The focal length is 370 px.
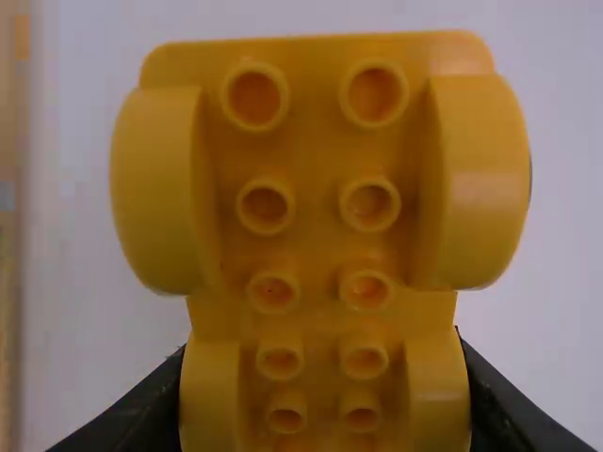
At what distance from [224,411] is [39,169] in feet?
0.694

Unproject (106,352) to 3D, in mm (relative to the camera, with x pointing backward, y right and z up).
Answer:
(-214, -119, -72)

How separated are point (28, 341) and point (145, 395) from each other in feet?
0.664

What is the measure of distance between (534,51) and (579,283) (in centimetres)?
13.7

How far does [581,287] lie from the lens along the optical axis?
0.694 ft

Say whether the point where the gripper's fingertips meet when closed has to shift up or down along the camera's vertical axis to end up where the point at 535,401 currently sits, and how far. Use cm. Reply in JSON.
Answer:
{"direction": "down", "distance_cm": 6.6}

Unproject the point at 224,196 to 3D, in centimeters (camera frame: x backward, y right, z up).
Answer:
(-6.6, -1.5, 0.6)

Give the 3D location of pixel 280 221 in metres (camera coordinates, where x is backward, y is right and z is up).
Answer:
(-0.064, -0.005, 0.001)

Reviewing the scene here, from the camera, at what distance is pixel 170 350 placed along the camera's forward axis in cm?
21.4

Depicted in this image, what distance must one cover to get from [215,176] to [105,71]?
197 mm

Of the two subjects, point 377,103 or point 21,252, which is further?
point 21,252

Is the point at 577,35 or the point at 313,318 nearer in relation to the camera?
the point at 313,318

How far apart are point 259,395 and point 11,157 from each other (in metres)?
0.224

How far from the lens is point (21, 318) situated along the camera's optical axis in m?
0.215

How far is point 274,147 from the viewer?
6.3cm

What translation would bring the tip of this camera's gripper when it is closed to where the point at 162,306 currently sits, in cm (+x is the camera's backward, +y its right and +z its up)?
(-11.9, -8.6, -1.0)

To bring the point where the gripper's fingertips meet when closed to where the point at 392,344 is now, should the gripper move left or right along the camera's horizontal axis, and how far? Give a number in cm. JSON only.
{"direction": "right", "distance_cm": 1.7}

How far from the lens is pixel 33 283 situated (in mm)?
214

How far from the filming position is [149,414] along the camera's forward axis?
0.207ft

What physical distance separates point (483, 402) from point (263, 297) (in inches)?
1.84

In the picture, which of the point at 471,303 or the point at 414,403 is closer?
the point at 414,403

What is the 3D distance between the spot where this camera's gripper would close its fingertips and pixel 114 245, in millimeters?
167

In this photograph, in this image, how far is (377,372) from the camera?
7.5cm

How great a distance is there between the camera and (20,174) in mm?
213

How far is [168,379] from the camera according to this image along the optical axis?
7.4cm
